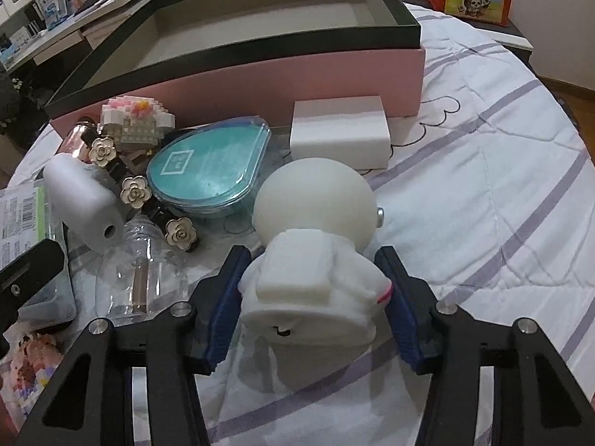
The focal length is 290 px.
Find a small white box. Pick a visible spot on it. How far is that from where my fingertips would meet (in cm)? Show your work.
Where the fingertips would meet: pixel (313, 261), depth ≈ 12.9 cm
Small white box: pixel (346, 130), depth ≈ 14.2 cm
Forward = object depth - fingertip depth = 14.2 - 12.9 = 1.3 cm
Right of the fingertips ≈ 1.6 cm
Down from the fingertips ≈ -6.1 cm
Distance = √(forward² + right² + down²) = √(1.3² + 1.6² + (-6.1)²) = 6.4 cm
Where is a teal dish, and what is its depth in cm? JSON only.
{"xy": [206, 171], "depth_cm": 12.8}
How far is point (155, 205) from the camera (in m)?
0.128
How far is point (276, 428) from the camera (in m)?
0.081
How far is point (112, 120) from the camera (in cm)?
12.8
